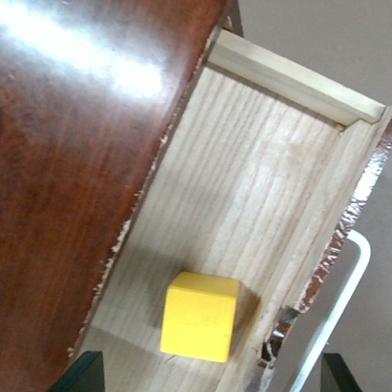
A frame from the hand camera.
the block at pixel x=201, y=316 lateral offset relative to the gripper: 0.014 m to the left
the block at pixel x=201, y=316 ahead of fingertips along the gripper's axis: 0.093 m
